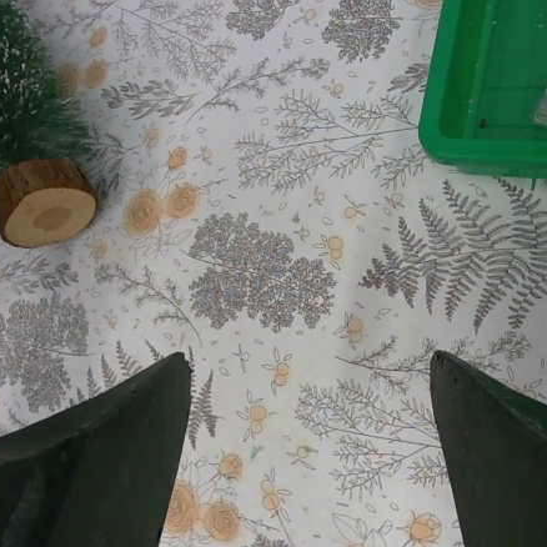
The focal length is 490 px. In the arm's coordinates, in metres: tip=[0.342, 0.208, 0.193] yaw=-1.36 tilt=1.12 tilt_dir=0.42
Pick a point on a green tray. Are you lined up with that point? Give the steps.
Green tray: pixel (501, 49)
Spot straight below the gripper: (422, 386)
Offset right in the image ≈ 0.067 m
Offset up in the image ≈ 0.217 m
Image right, in the arm's axes = (cos(yaw), sin(yaw)) = (cos(-1.36), sin(-1.36)) = (0.209, -0.978)
Image up, in the arm's axes = (-sin(yaw), cos(yaw)) = (0.978, 0.209)
Move = offset right * image right + offset up * image up = 0.067 * (0.209, -0.978) + 0.217 * (0.978, 0.209) = (0.226, -0.020) m
Goal = tip + move = (0.342, 0.208) + (0.226, -0.020) = (0.568, 0.188) m
Distance to move = sqrt(0.226^2 + (-0.020)^2) = 0.227 m
Lined up (within 0.02 m)? 0.227 >= 0.02, so no
